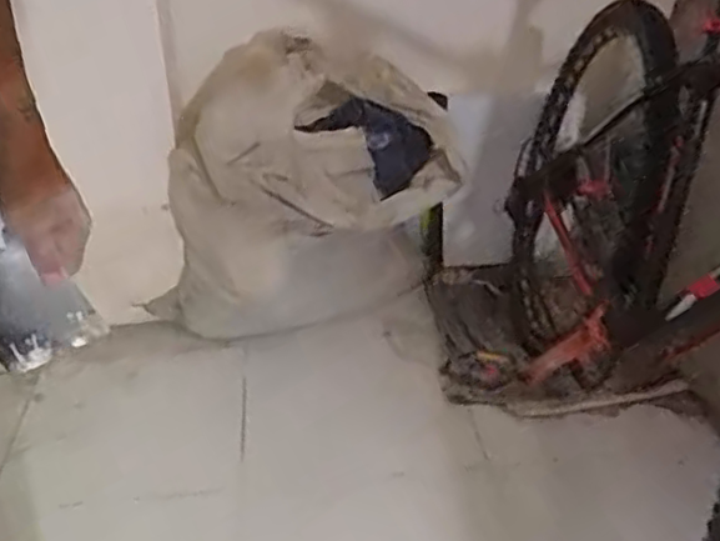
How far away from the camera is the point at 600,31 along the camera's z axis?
1448 millimetres

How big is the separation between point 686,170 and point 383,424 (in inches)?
25.72

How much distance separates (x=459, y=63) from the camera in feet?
5.863

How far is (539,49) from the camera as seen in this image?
1695mm

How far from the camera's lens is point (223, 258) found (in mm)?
1427

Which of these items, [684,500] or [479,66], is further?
[479,66]

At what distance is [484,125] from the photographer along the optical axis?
170.2 cm

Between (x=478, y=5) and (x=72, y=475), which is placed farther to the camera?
(x=478, y=5)

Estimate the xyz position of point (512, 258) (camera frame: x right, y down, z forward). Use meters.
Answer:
(0.302, -0.025, 1.576)

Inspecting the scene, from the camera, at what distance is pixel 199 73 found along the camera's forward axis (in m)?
1.724

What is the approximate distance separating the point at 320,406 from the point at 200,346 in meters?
0.280

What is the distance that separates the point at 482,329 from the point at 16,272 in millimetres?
1056

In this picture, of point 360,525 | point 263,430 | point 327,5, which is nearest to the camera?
point 360,525

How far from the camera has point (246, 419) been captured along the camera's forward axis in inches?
53.60

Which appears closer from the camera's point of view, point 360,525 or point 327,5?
point 360,525

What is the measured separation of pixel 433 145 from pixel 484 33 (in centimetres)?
40.7

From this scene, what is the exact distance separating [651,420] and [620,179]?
40.6 cm

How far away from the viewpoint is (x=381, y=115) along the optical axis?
1542 mm

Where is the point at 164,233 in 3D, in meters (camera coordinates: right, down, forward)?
(-0.413, -0.079, 1.657)

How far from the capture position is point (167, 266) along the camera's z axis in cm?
164.8

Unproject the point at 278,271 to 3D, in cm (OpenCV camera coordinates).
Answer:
(-14.9, 0.2, 144.9)

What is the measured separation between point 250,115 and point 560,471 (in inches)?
30.03

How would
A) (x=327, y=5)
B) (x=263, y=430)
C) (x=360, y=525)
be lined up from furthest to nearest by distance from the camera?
(x=327, y=5) > (x=263, y=430) > (x=360, y=525)
